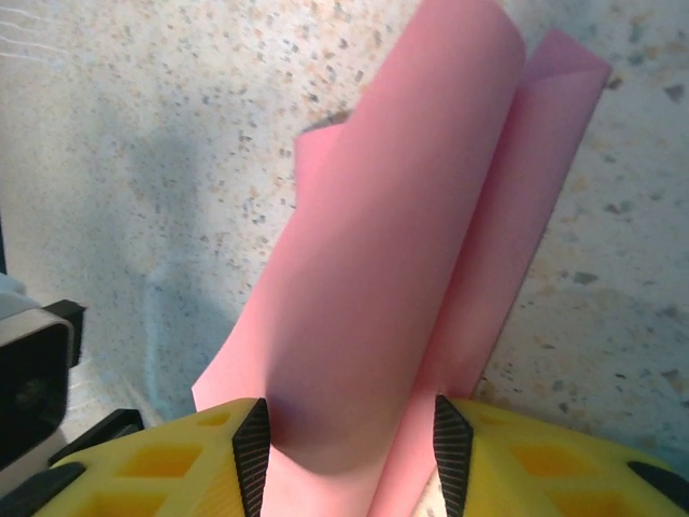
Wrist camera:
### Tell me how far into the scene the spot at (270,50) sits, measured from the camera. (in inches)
I'd estimate 4.9 in.

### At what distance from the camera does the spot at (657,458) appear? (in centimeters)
Estimated at 6.9 cm.

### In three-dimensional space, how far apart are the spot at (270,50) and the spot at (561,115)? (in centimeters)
Approximately 8.9 cm.

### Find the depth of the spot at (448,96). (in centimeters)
Close to 7.3 cm.

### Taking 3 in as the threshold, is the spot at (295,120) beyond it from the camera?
yes

